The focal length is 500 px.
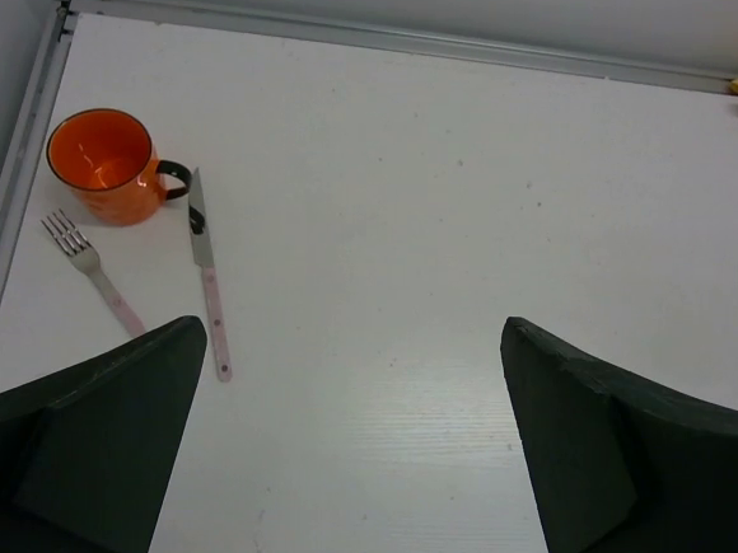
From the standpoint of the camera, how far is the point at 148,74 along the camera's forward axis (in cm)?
57.2

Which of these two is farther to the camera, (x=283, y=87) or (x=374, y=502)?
(x=283, y=87)

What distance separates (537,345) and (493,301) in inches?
17.14

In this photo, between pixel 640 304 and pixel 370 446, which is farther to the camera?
pixel 640 304

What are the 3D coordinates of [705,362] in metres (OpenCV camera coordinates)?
(0.382, 0.098, 0.557)

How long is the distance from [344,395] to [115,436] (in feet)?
1.304

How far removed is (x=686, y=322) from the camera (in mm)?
572

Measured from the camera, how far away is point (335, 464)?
0.465m

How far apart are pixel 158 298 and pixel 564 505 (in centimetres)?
46.1

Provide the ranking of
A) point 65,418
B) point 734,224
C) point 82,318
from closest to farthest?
point 65,418
point 82,318
point 734,224

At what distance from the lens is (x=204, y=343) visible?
6.06 inches

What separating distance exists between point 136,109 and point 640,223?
0.612 meters

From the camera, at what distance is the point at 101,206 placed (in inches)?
18.16

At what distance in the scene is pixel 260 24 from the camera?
2.028 feet

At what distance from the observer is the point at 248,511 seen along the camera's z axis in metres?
0.442

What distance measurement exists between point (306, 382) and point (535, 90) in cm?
47.9

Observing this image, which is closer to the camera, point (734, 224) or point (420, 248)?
point (420, 248)

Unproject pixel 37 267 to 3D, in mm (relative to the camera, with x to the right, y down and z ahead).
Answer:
(-325, -9, 483)

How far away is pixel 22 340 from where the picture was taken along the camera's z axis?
45.9 cm

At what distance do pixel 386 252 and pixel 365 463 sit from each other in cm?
21.7

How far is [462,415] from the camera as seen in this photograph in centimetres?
49.8

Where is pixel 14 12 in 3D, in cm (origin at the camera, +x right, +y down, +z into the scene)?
(-41.8, -31.2, 57.9)

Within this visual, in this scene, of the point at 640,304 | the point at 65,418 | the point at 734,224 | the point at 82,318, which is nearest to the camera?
the point at 65,418
